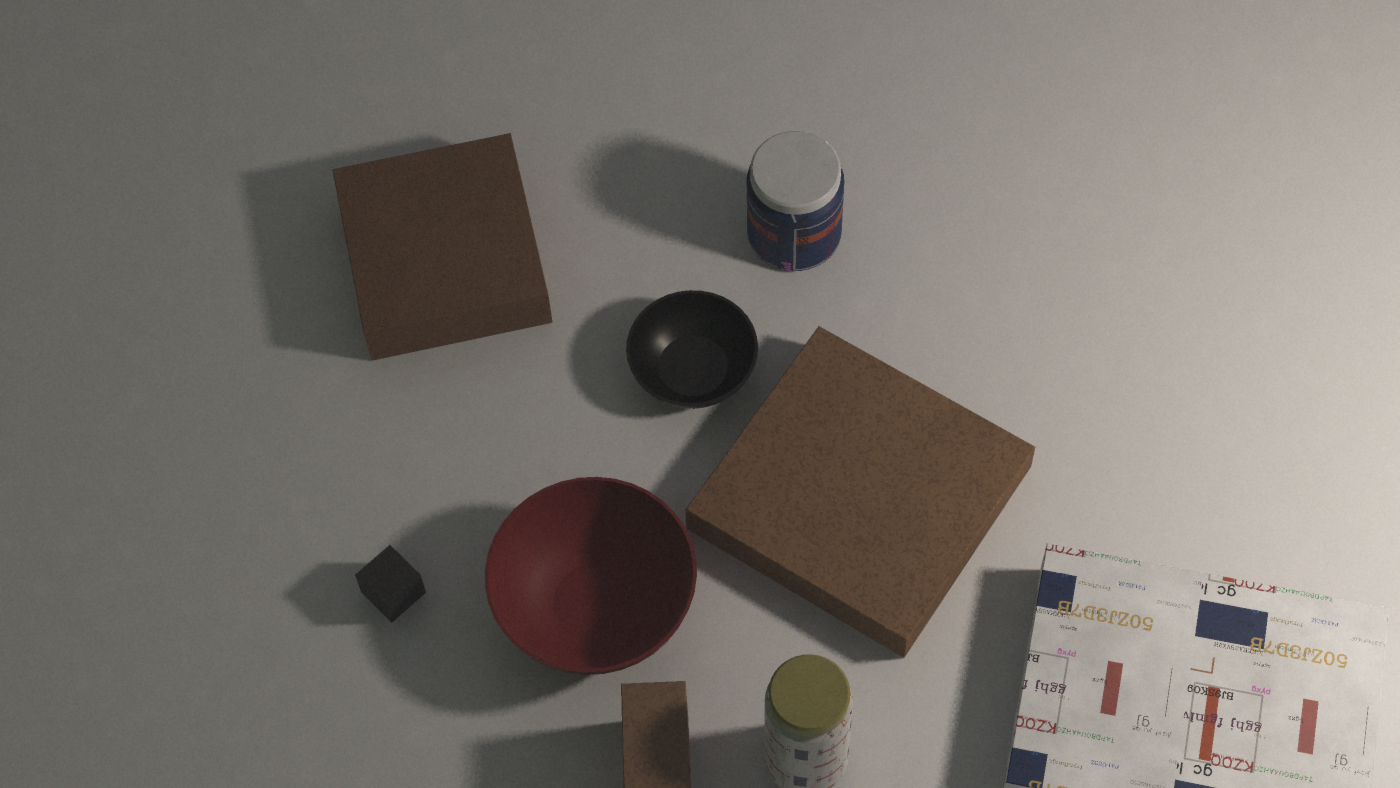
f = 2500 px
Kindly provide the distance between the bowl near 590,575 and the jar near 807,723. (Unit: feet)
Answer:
I get 1.0 feet.
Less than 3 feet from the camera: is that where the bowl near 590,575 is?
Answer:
no
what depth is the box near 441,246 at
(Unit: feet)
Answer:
The box near 441,246 sits about 7.1 feet away.
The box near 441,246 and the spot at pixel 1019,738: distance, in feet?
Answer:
Around 2.1 feet.
